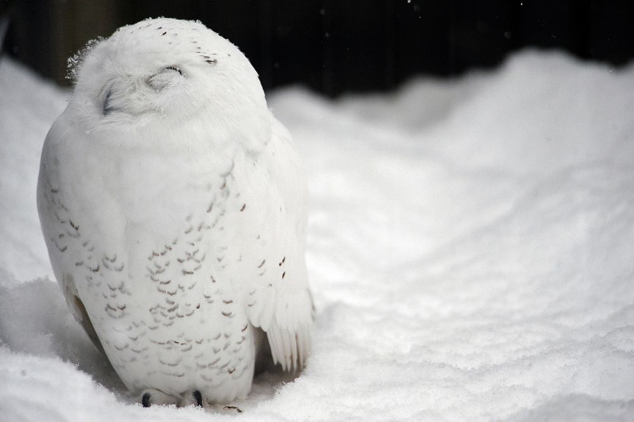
I want to know how far the snowy owl @ (177, 215) is from the camera. In metres, please.
Answer:
about 1.06 m
What distance separates pixel (23, 239) from the camera (metres)?
Answer:
about 1.27 m
Quick one: depth of pixel (524, 311) (metres)?
Answer:
about 1.44 m
Estimate depth: pixel (350, 327). In metres, please.
Answer:
about 1.39 m
If I drew a straight line from the snowy owl @ (177, 215) to pixel (350, 327), how long would it be (metres)?
Answer:
about 0.43 m
At what distance from the camera does pixel (404, 316) appear (metres)?
Answer:
about 1.47 m
